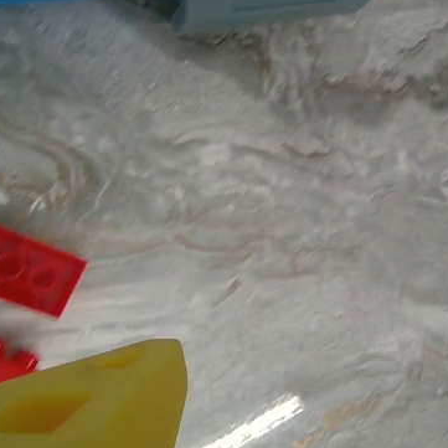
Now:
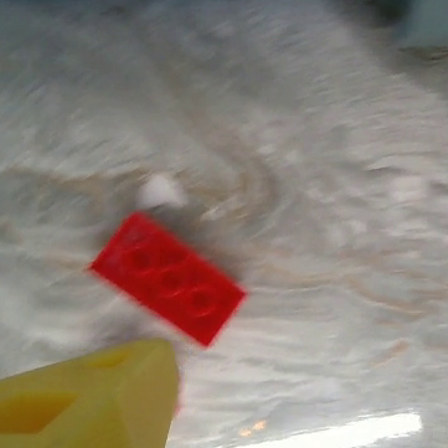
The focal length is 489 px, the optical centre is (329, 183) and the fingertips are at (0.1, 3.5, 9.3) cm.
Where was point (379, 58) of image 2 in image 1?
[165, 50]
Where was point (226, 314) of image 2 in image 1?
[71, 287]
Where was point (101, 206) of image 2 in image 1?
out of view
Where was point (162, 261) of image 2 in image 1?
out of view
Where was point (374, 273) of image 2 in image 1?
[200, 228]
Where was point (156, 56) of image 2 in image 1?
out of view
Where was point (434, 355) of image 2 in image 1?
[266, 285]
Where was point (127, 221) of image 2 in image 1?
out of view
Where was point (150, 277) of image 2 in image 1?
out of view
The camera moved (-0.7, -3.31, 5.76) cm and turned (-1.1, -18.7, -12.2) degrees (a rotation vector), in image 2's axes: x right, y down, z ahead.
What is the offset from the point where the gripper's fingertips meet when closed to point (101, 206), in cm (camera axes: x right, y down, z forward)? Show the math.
Same point in image 1: out of view, so can't triangulate
Depth by eye: about 23.0 cm
Right of the camera: about -10.9 cm
Down from the camera: about 1.1 cm
From the fingertips = (right, down, depth) - fingertips = (-10.9, 1.1, 23.0) - (0.1, 3.5, 9.3) = (-11.0, -2.4, 13.7) cm
Between the fingers? no
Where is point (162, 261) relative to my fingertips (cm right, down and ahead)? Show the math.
Same point in image 1: out of view, so can't triangulate
Depth by eye: about 21.6 cm
Right of the camera = (x - centre x) * depth / focal length = (162 - 329) * 21.6 / 489 = -7.4 cm
Down from the camera = (y - centre y) * depth / focal length = (261 - 183) * 21.6 / 489 = 3.4 cm
From the fingertips = (right, down, depth) - fingertips = (-7.4, 3.4, 21.6) - (0.1, 3.5, 9.3) = (-7.5, -0.1, 12.3) cm
Between the fingers? no
